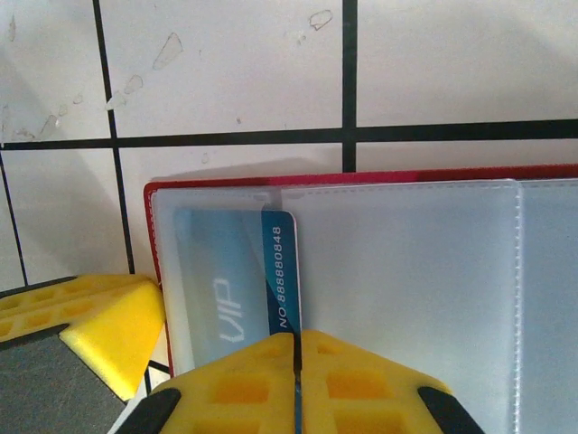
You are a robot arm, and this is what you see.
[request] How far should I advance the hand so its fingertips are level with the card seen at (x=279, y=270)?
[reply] About 17 millimeters.
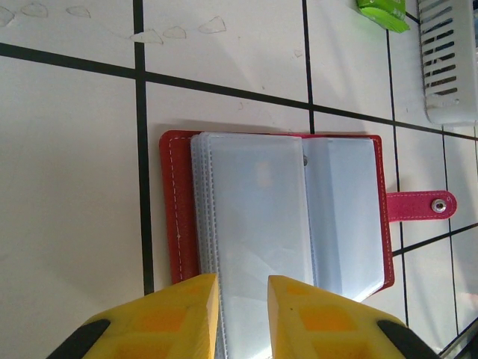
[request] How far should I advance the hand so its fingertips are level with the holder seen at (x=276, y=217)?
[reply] About 43 millimeters.
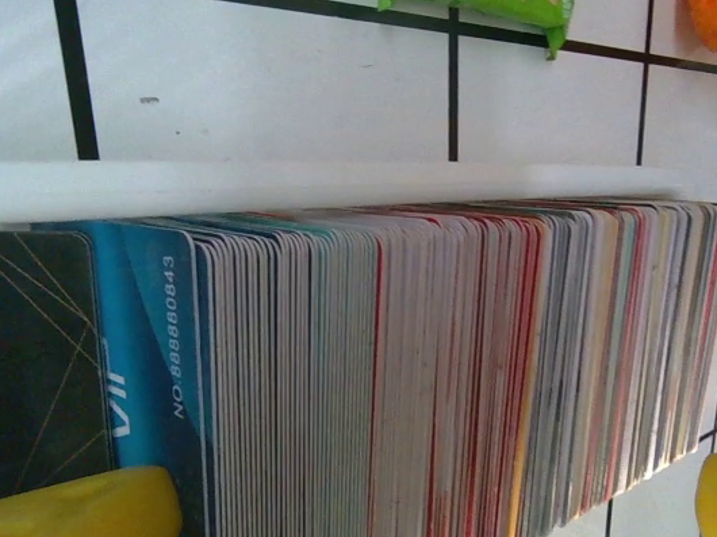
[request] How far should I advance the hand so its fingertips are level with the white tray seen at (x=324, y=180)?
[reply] About 74 millimeters.
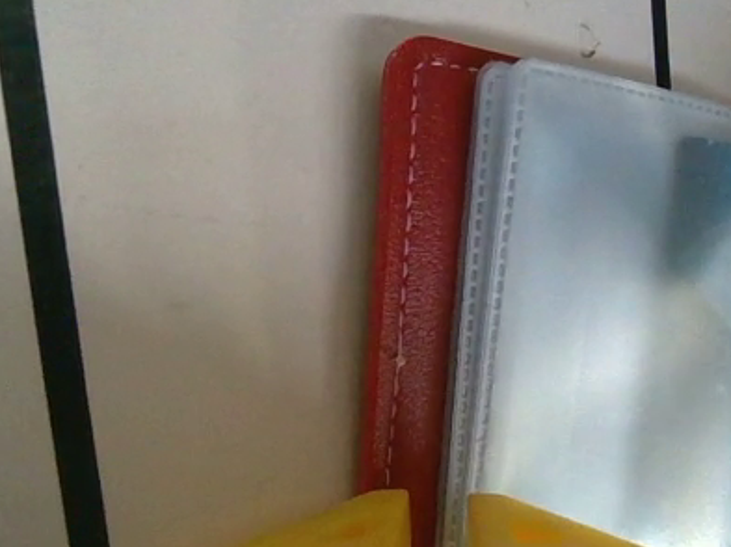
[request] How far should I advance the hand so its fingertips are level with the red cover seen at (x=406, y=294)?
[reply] About 11 millimeters.
